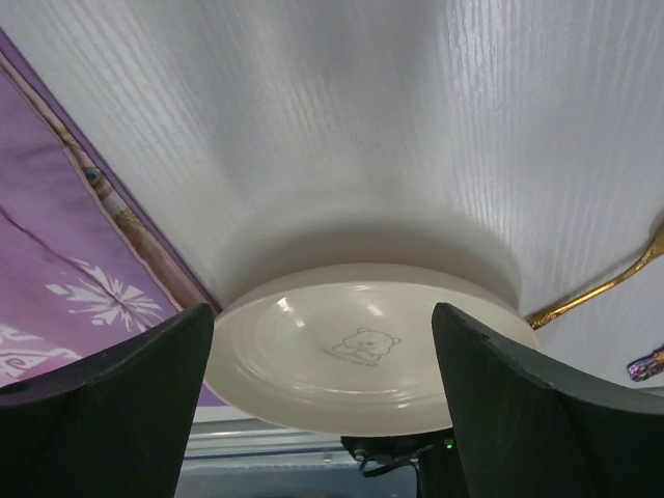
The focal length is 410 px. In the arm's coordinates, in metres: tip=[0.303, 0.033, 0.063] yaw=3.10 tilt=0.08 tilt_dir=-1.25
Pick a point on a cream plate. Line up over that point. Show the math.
Cream plate: at (326, 350)
Going straight down, the gripper lands at: (326, 221)
Error right in the image ~ 0.000 m
Error up in the image ~ -0.116 m
Image right, in the arm's axes = (cos(yaw), sin(yaw)) = (cos(3.10), sin(3.10)) = (-0.999, 0.042)
Image up, in the arm's axes = (-sin(yaw), cos(yaw)) = (-0.042, -0.999)
Move = error right * image right + error up * image up = 0.000 * (-0.999, 0.042) + (-0.116) * (-0.042, -0.999) = (0.005, 0.116) m
Target = tip + move = (0.303, 0.033) + (0.005, 0.116) = (0.308, 0.149) m
Length of the move = sqrt(0.005**2 + 0.116**2) = 0.116 m
Already lined up (within 0.02 m)? 0.116 >= 0.02, so no
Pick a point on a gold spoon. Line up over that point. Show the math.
Gold spoon: at (550, 313)
Going straight down, the gripper lands at: (326, 221)
Error right in the image ~ 0.127 m
Error up in the image ~ -0.066 m
Image right, in the arm's axes = (cos(yaw), sin(yaw)) = (cos(3.10), sin(3.10)) = (-0.999, 0.042)
Image up, in the arm's axes = (-sin(yaw), cos(yaw)) = (-0.042, -0.999)
Move = error right * image right + error up * image up = 0.127 * (-0.999, 0.042) + (-0.066) * (-0.042, -0.999) = (-0.124, 0.071) m
Target = tip + move = (0.303, 0.033) + (-0.124, 0.071) = (0.179, 0.104) m
Length of the move = sqrt((-0.124)**2 + 0.071**2) = 0.143 m
Already lined up (within 0.02 m)? 0.143 >= 0.02, so no
